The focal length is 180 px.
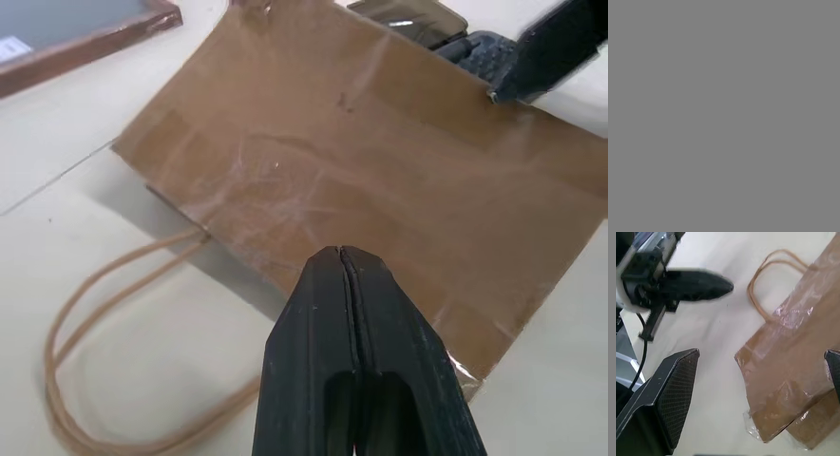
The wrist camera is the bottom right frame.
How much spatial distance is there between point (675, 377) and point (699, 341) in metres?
0.199

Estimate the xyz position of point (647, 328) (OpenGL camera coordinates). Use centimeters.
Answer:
(-8.4, 1.6, -19.5)

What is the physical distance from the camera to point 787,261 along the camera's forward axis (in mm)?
233

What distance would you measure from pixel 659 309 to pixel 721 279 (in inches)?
2.98

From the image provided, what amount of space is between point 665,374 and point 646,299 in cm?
15.1

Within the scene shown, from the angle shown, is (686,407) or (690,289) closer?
(686,407)

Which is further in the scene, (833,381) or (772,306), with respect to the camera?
(772,306)

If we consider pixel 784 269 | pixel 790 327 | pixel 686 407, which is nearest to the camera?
pixel 686 407

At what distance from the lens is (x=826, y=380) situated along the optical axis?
106 mm

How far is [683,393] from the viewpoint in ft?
0.262

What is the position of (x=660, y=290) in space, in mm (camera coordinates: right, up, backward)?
(-67, 53, -184)

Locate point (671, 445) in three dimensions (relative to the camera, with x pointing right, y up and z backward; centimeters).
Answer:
(-2.0, -3.7, -6.6)

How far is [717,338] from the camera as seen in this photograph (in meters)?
0.249

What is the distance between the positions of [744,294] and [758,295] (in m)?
0.025

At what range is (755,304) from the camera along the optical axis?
23.3 centimetres

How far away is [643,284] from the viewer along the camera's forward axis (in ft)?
0.569

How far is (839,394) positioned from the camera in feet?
0.285

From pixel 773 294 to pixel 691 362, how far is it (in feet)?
0.543

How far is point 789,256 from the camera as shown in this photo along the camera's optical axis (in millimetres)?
235

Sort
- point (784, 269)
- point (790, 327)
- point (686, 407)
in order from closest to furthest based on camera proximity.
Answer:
point (686, 407), point (790, 327), point (784, 269)

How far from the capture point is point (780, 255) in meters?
0.248

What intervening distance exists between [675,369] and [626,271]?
147 millimetres
